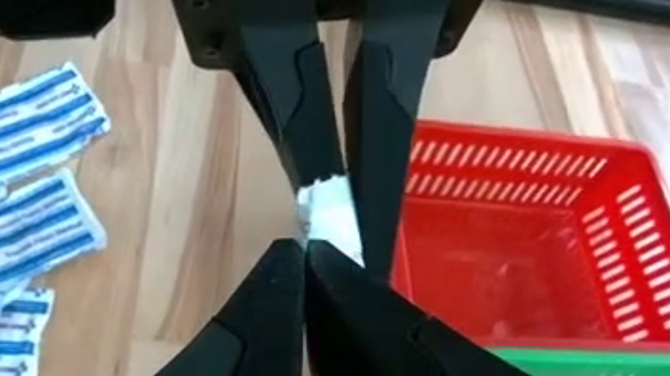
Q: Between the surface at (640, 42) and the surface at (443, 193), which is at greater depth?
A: surface at (640, 42)
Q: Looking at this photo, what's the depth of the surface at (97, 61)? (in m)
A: 0.350
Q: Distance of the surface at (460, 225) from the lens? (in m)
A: 0.357
